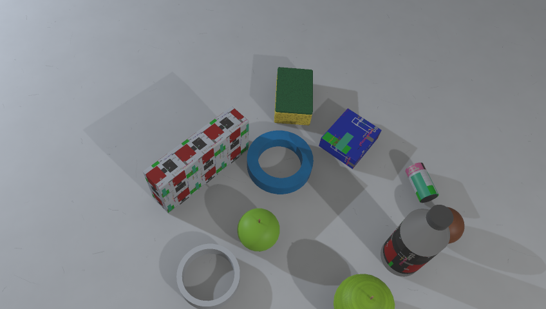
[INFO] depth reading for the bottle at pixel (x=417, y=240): 57.8 centimetres
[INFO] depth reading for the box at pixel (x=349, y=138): 77.0 centimetres
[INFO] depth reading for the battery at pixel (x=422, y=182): 73.2 centimetres
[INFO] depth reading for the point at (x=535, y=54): 94.5 centimetres
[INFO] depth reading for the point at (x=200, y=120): 80.5 centimetres
